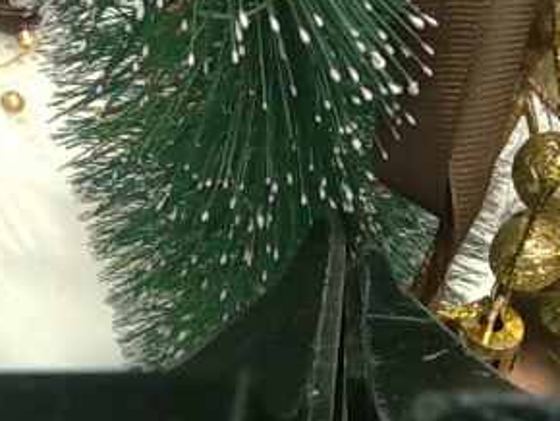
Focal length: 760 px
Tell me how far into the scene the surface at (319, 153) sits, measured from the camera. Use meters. Along the camera's viewing axis, the surface at (319, 153) is 0.140 meters out.
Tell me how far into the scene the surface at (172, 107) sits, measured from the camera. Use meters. Along the camera's viewing axis, the surface at (172, 107) is 0.153 meters out.
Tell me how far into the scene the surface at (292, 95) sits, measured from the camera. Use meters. Along the camera's viewing axis, the surface at (292, 95) is 0.135 meters out.
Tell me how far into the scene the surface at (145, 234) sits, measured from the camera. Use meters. Along the camera's viewing axis, the surface at (145, 234) is 0.170 meters out.
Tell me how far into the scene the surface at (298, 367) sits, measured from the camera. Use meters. Along the camera's viewing axis, the surface at (298, 367) is 0.081 meters out.
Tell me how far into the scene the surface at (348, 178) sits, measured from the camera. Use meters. Along the camera's viewing axis, the surface at (348, 178) is 0.141 meters out.
